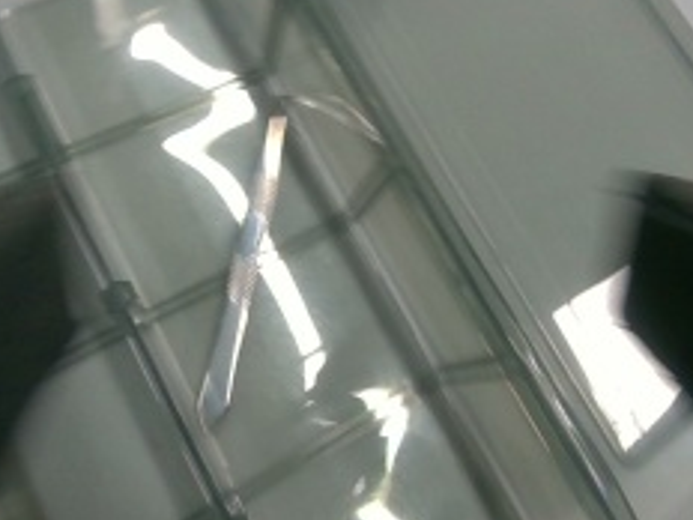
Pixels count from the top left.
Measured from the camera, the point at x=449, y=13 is 198 millimeters away.
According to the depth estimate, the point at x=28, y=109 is 165 millimeters from the camera.
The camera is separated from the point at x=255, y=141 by 178 millimeters.
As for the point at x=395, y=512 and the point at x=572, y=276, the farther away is the point at x=572, y=276.
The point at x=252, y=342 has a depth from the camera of 165 millimeters.
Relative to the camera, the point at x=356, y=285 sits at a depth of 174 millimeters.
